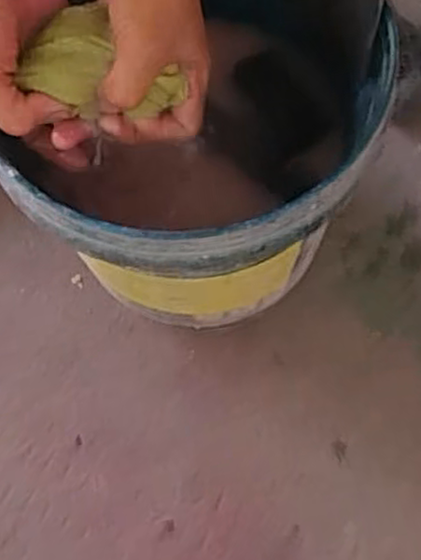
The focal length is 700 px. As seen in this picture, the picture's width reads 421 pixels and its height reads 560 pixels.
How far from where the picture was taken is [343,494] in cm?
69.0

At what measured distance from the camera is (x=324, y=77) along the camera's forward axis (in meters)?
0.616

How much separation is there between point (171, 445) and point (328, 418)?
0.151 metres

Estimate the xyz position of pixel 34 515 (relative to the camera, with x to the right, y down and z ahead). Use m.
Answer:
(-0.158, 0.204, 0.692)

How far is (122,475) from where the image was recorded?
0.702 metres

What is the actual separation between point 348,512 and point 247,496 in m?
0.091

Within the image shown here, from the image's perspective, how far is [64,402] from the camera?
0.723m

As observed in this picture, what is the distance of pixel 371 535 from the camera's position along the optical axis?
67.8 cm

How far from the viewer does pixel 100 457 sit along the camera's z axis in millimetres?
708

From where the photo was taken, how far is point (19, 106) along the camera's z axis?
398mm

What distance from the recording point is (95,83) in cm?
40.7

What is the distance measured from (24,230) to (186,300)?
0.260 meters

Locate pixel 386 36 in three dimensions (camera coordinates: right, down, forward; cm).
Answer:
(12.5, -17.2, 47.0)

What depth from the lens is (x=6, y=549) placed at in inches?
26.96

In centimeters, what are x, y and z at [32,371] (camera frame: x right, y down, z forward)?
(-17.6, 8.4, 73.1)
